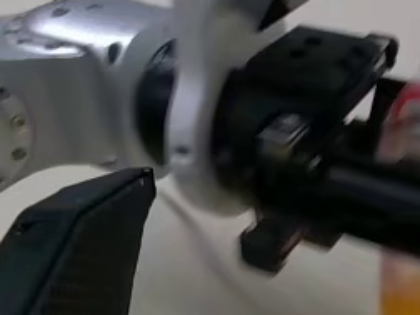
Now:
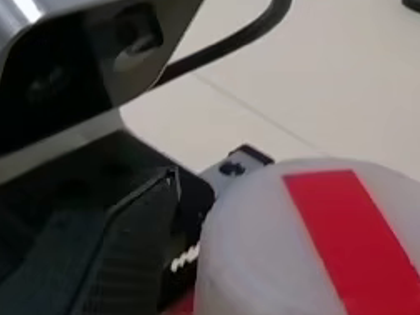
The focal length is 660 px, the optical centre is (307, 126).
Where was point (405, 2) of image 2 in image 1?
out of view
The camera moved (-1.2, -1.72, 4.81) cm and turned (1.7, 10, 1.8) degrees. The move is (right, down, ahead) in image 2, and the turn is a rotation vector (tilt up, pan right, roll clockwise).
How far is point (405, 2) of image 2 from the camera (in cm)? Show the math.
Match in image 1: out of view, so can't triangulate
Depth by eye: about 67.7 cm
